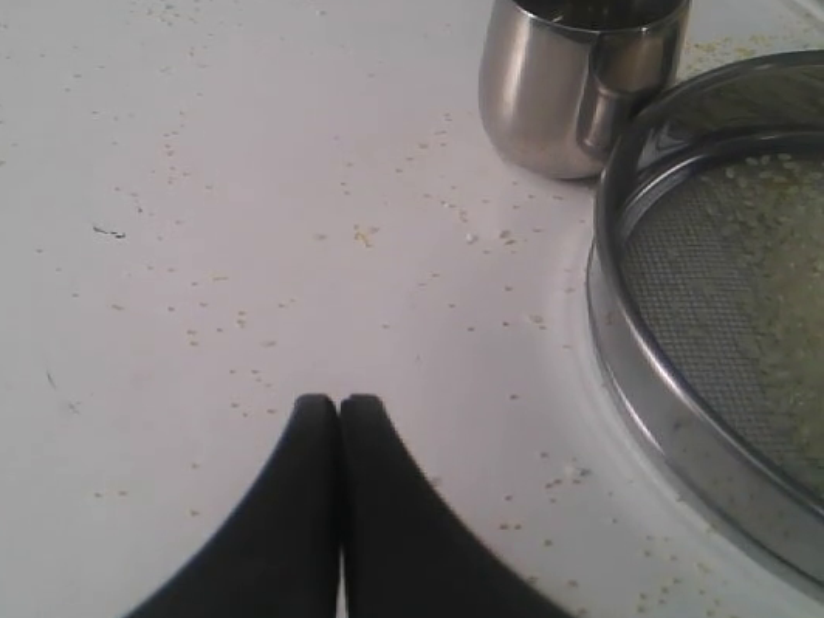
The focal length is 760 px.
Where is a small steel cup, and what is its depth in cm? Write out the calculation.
Position in the image: (592, 79)
Edges: (486, 36), (672, 78)
Apparent size = sqrt((672 - 486)^2 + (78 - 36)^2) = 191 px
Actual size ≈ 7.1 cm
Depth = focal length * actual size / apparent size = 760 * 7.1 / 191 = 28.3 cm
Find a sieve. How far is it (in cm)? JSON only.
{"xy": [705, 273], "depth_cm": 28.8}
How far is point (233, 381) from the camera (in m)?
0.270
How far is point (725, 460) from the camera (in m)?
0.201
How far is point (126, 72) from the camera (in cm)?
40.6
